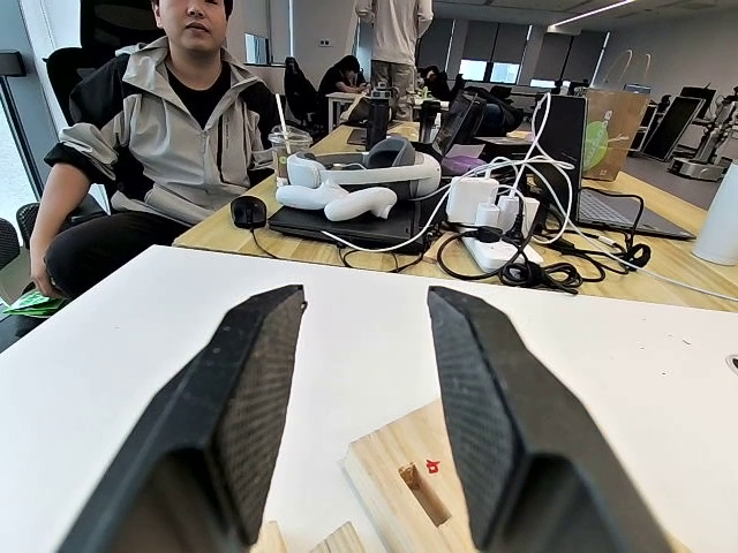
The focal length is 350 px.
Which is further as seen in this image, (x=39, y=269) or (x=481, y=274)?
(x=39, y=269)

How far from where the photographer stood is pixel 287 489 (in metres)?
0.226

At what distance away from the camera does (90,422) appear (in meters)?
0.255

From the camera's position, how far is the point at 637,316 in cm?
44.2

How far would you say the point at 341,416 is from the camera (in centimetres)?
27.8

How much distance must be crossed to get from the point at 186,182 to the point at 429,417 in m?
0.937

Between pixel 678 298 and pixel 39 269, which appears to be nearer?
pixel 678 298

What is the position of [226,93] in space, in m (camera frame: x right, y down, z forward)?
(-0.367, -0.502, 0.919)

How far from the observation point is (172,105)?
0.868 m

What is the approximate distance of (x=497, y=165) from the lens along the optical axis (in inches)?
23.00

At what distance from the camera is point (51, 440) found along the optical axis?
241mm

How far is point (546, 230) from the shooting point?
68.4 centimetres

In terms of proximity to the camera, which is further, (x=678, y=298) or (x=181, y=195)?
(x=181, y=195)

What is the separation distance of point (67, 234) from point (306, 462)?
87.9cm

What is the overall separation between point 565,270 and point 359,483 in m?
0.439

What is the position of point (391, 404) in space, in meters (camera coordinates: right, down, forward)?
(0.021, 0.100, 0.292)

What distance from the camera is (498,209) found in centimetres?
57.2

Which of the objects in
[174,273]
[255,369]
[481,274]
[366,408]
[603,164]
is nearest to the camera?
[255,369]

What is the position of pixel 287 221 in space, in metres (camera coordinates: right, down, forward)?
(-0.132, -0.106, 0.580)

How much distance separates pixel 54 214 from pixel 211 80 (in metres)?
0.513

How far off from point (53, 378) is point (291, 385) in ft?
1.025

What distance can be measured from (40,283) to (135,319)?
27.74 inches

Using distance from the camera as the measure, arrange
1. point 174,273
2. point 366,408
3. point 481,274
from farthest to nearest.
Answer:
point 481,274 > point 174,273 > point 366,408
